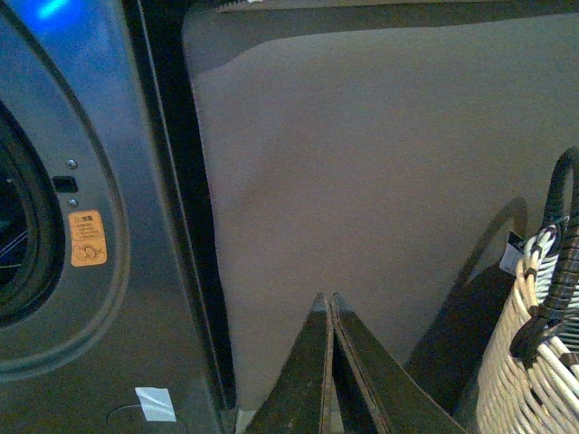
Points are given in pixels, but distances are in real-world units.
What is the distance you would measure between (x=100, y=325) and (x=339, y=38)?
377 mm

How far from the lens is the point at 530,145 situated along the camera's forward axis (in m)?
0.301

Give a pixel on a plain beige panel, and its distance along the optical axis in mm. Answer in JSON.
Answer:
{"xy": [380, 163], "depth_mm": 312}

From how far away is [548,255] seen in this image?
257mm

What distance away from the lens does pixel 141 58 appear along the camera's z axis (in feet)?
0.868

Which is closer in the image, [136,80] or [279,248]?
[136,80]

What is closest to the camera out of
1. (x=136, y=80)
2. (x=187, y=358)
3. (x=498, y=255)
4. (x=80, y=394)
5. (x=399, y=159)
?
(x=80, y=394)

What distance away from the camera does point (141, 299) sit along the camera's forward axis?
38.0 centimetres

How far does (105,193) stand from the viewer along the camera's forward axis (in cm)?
31.9

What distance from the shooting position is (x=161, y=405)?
1.566ft

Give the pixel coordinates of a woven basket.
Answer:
(534, 353)

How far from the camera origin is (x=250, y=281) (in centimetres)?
39.5

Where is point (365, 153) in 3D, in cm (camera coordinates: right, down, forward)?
(6.5, -5.8, 30.8)

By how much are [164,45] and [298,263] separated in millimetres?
232

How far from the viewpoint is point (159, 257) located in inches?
13.90

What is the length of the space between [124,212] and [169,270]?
0.240 feet

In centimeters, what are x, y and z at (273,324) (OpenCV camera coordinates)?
(-1.9, 12.3, 42.9)

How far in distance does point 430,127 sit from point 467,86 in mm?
40

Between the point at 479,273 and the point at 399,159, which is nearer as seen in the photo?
the point at 399,159
